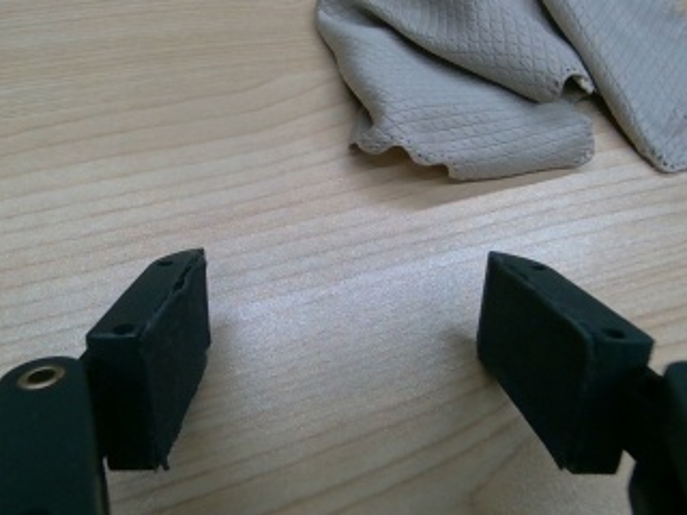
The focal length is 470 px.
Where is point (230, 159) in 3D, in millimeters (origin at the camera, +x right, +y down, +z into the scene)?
(-33, -28, 132)

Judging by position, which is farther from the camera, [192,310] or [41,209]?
[41,209]

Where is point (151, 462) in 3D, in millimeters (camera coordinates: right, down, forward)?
(-28, 30, 66)

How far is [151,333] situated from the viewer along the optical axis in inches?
2.52

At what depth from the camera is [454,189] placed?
0.434 ft

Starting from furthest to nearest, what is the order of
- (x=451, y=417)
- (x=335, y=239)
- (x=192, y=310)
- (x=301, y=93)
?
(x=301, y=93) > (x=335, y=239) > (x=451, y=417) > (x=192, y=310)

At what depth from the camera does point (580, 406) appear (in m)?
0.07

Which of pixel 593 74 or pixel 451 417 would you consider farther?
pixel 593 74

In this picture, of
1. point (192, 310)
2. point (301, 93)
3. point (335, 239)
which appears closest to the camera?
point (192, 310)

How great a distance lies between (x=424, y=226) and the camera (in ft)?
0.41

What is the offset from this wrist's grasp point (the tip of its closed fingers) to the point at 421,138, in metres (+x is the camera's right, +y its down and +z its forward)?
(0.021, -0.038, 0.009)

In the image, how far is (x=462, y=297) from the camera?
4.54 inches

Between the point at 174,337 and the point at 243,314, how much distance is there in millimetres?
36

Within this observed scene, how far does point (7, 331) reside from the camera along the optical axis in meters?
0.10

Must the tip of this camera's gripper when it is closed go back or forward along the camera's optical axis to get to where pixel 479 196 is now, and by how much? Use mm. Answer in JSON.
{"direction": "forward", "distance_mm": 18}

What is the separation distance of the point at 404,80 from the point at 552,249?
6.0cm

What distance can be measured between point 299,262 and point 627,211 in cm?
9.1

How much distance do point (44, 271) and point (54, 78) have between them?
0.242ft

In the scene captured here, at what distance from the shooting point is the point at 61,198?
120mm

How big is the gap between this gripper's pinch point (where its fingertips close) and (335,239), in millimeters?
14

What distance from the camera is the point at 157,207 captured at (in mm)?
121

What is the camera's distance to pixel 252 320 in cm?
10.7

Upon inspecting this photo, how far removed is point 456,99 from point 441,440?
0.09 meters

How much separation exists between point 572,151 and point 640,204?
23mm

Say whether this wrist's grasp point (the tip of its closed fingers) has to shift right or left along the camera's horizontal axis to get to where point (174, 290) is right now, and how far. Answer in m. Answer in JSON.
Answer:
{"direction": "left", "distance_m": 0.027}

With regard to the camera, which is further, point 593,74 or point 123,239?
point 593,74

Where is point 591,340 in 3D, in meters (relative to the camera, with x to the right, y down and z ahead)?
(0.033, 0.011, 0.066)
